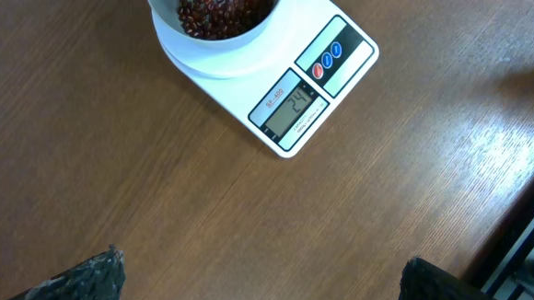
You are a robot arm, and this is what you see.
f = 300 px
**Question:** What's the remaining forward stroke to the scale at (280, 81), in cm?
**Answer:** 23.8 centimetres or so.

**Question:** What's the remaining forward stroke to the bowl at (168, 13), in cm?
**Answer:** 22.4 centimetres or so.

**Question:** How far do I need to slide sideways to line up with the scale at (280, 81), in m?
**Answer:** That's 0.013 metres right.

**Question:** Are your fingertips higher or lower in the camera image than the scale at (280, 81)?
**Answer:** In the camera image, the fingertips appear lower than the scale at (280, 81).

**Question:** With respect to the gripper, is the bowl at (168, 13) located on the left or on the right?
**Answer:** Should be left.

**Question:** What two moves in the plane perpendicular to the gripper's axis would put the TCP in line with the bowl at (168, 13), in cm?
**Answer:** Shift 8.8 centimetres left and 7.8 centimetres up.

